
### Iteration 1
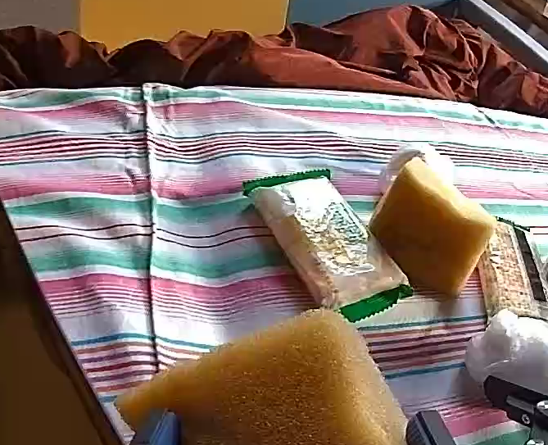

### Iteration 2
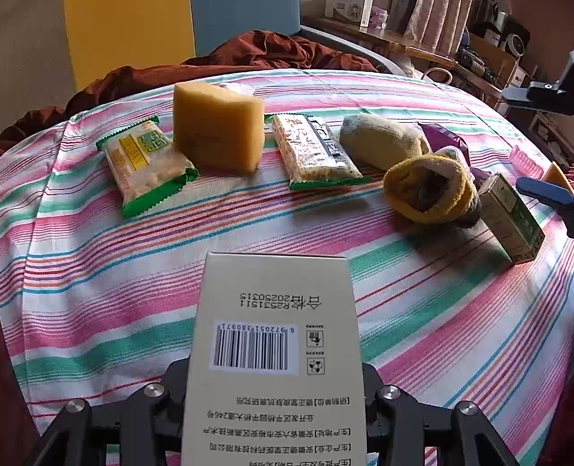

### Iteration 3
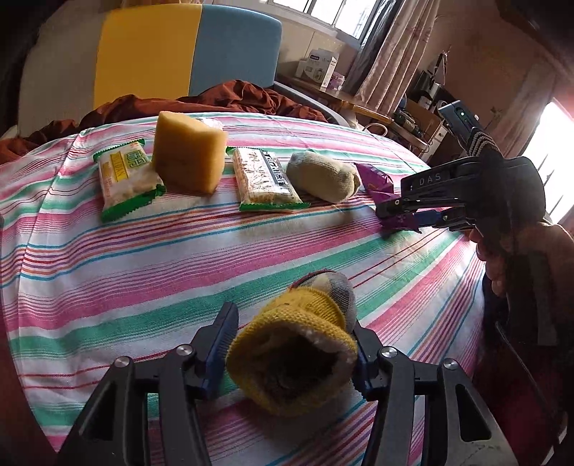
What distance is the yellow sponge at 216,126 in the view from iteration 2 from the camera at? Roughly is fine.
174 millimetres.
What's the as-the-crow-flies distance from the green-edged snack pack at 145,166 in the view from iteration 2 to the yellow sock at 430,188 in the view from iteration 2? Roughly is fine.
192 millimetres.
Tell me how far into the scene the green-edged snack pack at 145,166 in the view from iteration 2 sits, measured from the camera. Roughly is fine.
166 millimetres.
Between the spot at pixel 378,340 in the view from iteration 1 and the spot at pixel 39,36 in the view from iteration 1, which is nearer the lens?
The spot at pixel 378,340 in the view from iteration 1.
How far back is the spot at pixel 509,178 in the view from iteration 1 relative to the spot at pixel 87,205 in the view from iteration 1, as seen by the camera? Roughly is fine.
127 millimetres.
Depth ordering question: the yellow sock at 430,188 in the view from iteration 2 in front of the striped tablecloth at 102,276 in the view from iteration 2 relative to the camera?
No.
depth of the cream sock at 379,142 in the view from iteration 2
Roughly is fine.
203 millimetres.
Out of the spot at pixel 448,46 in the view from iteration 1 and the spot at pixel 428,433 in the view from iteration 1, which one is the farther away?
The spot at pixel 448,46 in the view from iteration 1.
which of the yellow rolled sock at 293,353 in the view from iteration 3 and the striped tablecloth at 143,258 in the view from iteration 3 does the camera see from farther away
The striped tablecloth.
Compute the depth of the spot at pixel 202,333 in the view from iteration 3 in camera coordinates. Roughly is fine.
85 millimetres.
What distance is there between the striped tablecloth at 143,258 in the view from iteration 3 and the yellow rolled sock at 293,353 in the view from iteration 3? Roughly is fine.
110 millimetres.
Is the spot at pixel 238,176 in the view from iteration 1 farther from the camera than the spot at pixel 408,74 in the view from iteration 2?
No.
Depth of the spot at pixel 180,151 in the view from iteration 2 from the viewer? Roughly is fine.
179 millimetres.
